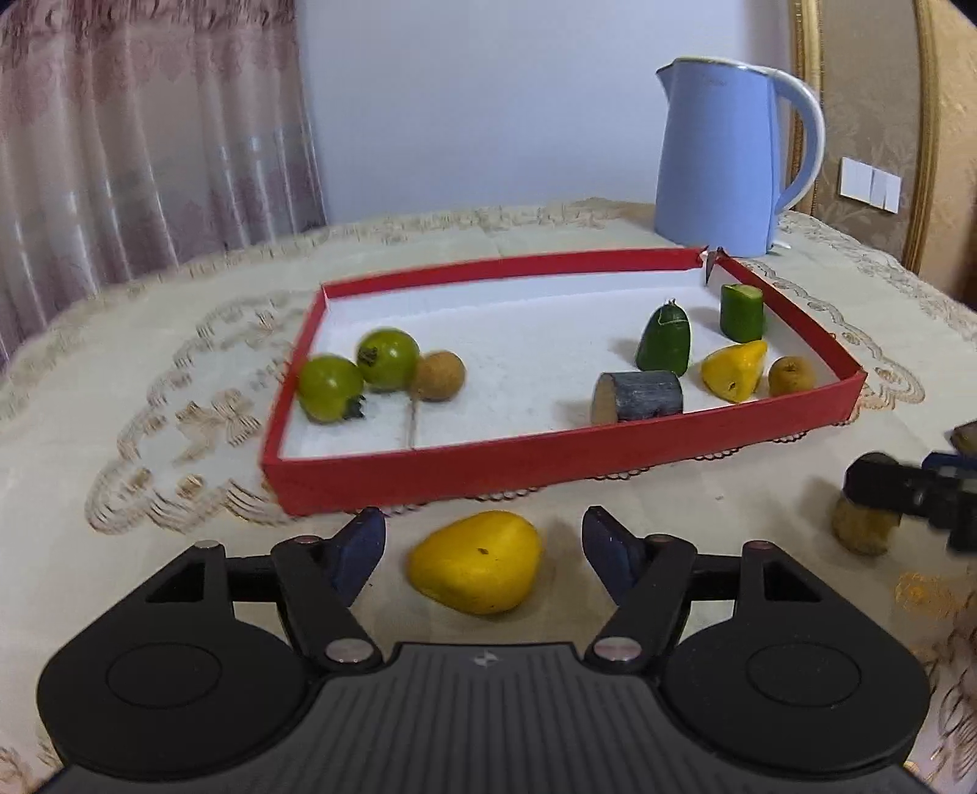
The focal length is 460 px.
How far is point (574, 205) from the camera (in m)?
0.607
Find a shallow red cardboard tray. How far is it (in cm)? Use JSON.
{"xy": [306, 486], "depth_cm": 17.3}
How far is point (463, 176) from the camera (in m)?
1.132
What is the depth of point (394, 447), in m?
0.217
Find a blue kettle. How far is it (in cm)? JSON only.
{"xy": [720, 172], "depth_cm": 40.4}
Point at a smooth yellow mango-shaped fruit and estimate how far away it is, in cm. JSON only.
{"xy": [480, 564], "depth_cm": 13.1}
